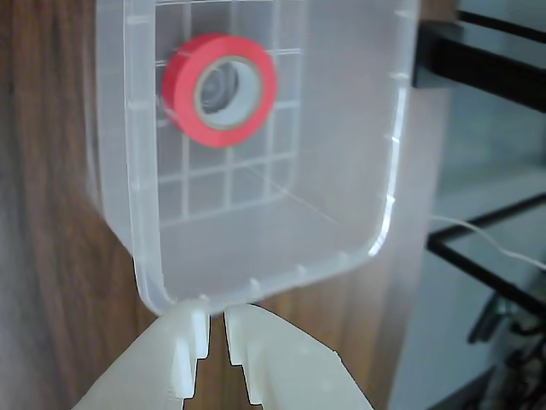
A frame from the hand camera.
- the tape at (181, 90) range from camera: 206 millimeters
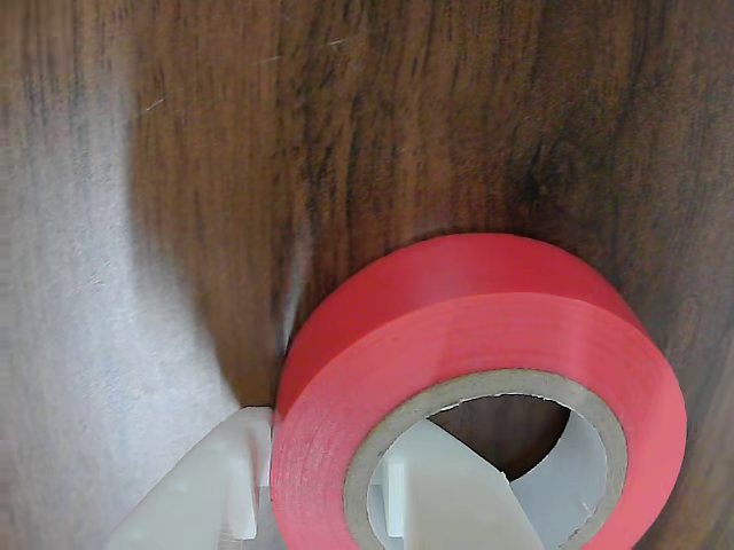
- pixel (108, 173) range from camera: 74 millimeters
